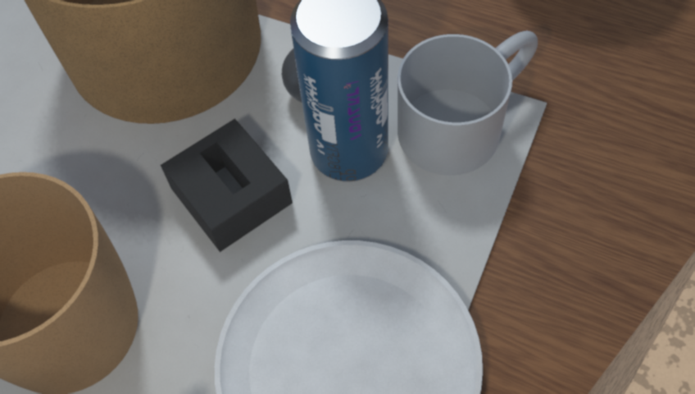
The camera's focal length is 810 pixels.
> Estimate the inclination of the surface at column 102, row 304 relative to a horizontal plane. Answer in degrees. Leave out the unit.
89
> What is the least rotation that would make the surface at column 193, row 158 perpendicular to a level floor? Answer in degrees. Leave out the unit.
90
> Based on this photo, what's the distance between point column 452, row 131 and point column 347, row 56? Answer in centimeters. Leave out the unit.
9.9
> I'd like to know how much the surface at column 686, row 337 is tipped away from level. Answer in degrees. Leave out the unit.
0
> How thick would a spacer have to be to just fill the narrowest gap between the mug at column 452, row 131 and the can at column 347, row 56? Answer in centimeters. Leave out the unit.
0.8
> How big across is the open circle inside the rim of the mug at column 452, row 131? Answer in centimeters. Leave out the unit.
6.7
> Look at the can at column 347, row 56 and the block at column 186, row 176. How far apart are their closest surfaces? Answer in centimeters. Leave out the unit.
2.7
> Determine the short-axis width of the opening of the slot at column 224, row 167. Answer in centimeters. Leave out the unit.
1.3
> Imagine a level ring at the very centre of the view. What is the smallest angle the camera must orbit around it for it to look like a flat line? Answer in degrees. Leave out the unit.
60
